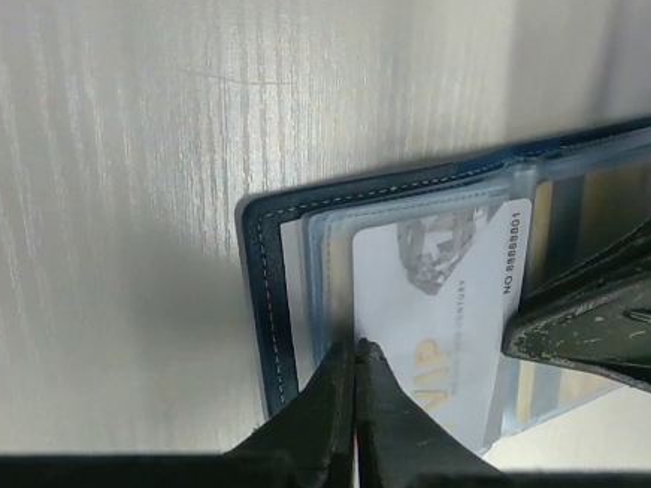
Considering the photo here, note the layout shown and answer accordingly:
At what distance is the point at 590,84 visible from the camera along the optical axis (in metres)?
0.18

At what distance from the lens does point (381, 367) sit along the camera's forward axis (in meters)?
0.12

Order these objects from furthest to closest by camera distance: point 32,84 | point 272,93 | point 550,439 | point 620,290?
point 550,439
point 620,290
point 272,93
point 32,84

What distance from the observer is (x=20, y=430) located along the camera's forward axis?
12.3 centimetres

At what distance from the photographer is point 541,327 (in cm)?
16.5

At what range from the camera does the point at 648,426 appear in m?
0.26

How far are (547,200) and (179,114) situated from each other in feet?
0.35

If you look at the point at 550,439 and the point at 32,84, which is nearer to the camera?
the point at 32,84

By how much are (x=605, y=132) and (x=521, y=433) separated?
0.11 m

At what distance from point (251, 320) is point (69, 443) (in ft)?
0.16

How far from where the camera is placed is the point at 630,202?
19.0 cm

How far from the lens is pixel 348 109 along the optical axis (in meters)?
0.14

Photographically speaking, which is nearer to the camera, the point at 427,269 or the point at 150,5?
the point at 150,5

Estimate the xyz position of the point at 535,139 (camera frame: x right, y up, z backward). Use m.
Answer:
(0.062, 0.031, -0.171)

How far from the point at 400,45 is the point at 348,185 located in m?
0.04

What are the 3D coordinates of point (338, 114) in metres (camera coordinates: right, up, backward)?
(0.003, 0.030, -0.138)

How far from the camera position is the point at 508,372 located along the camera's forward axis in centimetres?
18.3

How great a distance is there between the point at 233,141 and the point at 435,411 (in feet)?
0.33

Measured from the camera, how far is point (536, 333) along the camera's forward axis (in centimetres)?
16.6

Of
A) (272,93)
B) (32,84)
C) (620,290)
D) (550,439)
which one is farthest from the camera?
(550,439)

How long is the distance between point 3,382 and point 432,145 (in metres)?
0.11

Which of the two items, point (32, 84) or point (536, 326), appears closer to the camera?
point (32, 84)

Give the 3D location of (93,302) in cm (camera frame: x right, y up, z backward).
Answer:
(-4.8, -1.2, -12.3)
